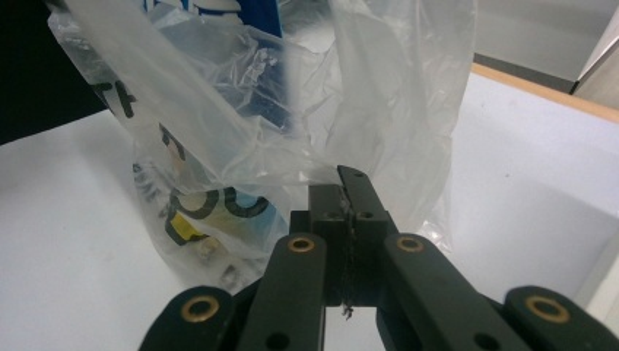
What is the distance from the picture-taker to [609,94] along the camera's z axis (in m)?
1.377

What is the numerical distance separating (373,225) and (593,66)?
190.6 centimetres

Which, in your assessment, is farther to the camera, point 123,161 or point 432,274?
point 123,161

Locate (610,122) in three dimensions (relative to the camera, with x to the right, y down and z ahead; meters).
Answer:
(0.281, -0.049, 0.294)

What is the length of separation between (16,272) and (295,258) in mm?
262

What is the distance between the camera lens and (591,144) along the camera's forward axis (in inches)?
10.84

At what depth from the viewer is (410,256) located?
66 mm

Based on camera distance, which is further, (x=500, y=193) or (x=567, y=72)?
(x=567, y=72)

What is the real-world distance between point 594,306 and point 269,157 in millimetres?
204

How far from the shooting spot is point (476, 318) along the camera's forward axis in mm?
49

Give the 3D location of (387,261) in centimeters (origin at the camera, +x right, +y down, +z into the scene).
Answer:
(1.7, 1.8, 6.8)

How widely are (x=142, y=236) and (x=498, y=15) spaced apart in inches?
68.49

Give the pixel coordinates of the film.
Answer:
[291,160]

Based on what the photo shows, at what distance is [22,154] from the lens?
32.0 centimetres

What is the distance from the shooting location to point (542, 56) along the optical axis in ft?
4.592

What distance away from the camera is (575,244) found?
0.688 feet

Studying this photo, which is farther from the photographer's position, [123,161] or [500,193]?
[123,161]

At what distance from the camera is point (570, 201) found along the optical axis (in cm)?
23.4
